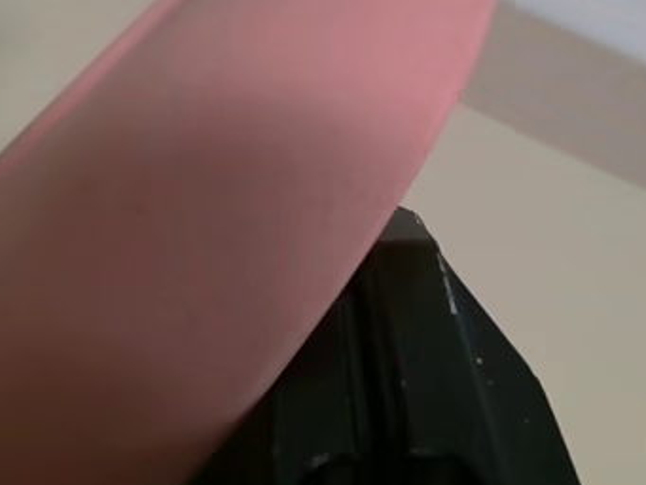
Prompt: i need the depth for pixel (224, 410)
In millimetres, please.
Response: approx. 61 mm

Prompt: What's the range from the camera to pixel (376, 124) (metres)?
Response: approx. 0.069 m

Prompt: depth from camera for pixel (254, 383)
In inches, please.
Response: approx. 2.4 in

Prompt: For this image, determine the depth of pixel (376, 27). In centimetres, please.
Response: approx. 7.5 cm

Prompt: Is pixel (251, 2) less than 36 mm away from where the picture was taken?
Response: nope

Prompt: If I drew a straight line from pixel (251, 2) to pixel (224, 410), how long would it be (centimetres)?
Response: approx. 4.2 cm

